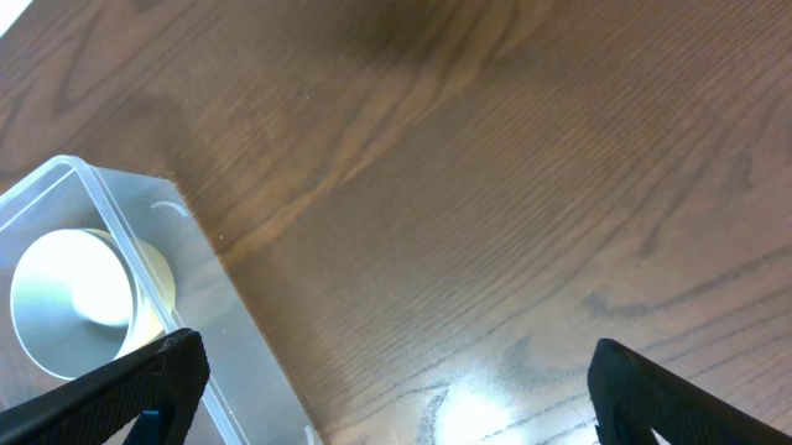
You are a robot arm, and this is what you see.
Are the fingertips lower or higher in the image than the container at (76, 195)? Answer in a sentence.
The fingertips are lower in the image.
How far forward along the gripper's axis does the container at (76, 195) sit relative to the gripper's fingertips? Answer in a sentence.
The container lies ahead of the gripper tips, along the gripper axis, by 0.220 m.
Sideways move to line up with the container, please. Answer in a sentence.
I need to move sideways to line up with the container, and the move is 0.252 m to the left.
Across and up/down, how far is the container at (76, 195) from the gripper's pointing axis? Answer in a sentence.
To line the gripper up with the container at (76, 195) in its own frame, it should move 0.252 m to the left and 0.041 m down.
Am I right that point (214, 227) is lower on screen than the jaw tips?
No.
